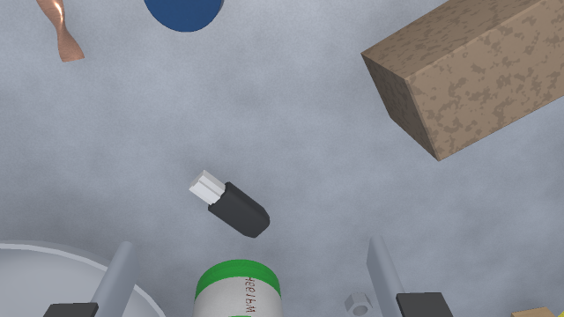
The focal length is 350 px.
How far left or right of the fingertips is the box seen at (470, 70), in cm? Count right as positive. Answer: +8.0
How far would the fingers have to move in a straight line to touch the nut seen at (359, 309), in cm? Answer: 13.1
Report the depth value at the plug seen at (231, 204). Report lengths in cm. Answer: 18.9
